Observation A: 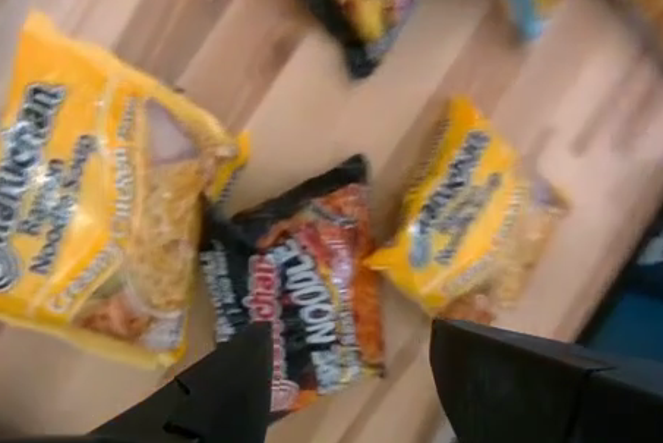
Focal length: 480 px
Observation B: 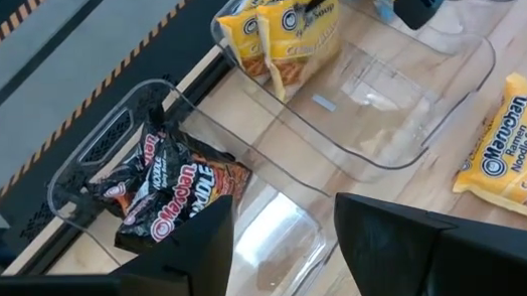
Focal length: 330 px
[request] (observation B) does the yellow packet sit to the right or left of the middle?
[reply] right
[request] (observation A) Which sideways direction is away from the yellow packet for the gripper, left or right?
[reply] right
